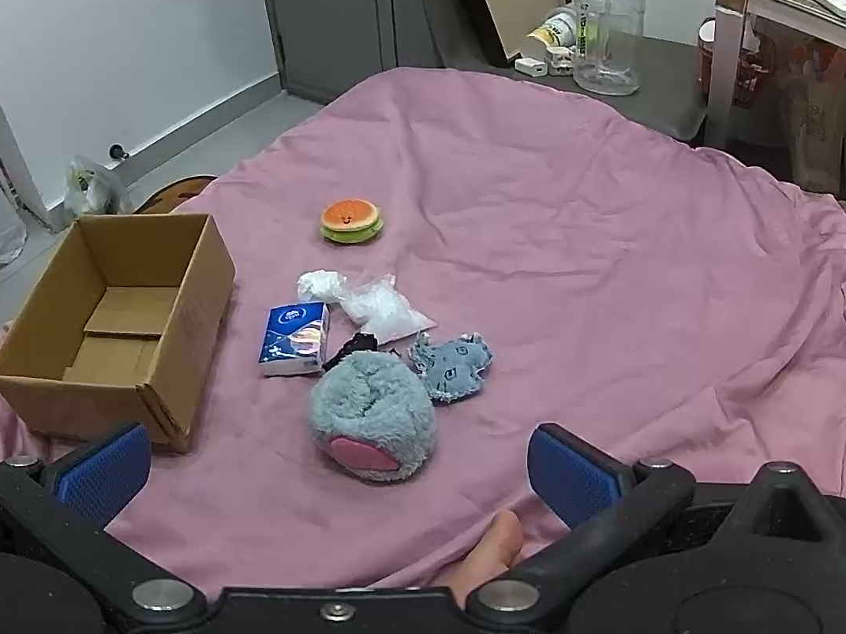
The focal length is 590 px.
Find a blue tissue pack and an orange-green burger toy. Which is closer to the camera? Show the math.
Blue tissue pack: at (296, 340), depth: about 49.2 cm
Orange-green burger toy: at (351, 221), depth: about 59.1 cm
Depths: 49.2 < 59.1
Closer: blue tissue pack
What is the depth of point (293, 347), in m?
0.48
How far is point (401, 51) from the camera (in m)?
1.53
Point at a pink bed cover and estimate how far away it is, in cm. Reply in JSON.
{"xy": [635, 277], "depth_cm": 50.1}
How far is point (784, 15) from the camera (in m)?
0.49
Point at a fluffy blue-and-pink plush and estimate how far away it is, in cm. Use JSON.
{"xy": [371, 427], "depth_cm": 37.1}
